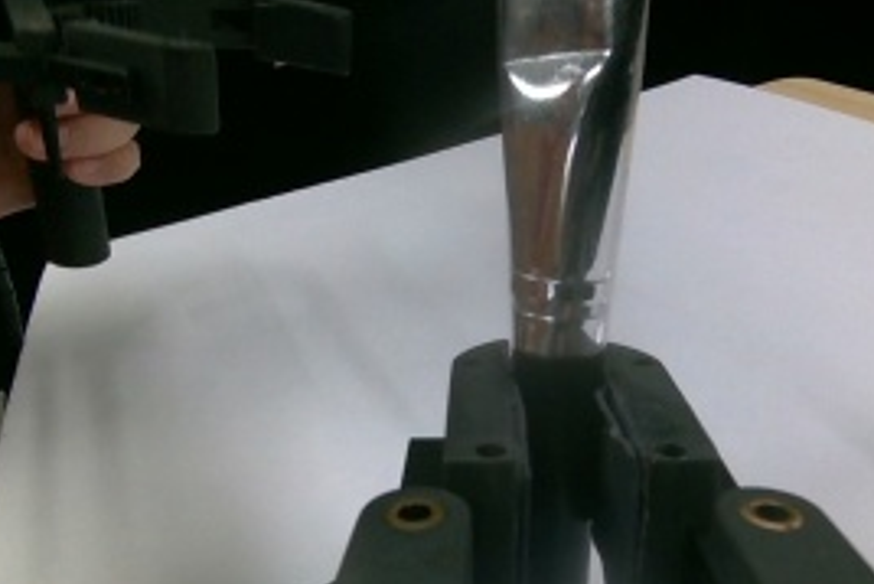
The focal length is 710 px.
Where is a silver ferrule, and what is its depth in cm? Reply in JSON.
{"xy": [572, 8], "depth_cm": 7.1}
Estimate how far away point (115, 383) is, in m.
0.319
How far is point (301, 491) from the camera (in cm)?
24.9
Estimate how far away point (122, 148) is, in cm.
27.5
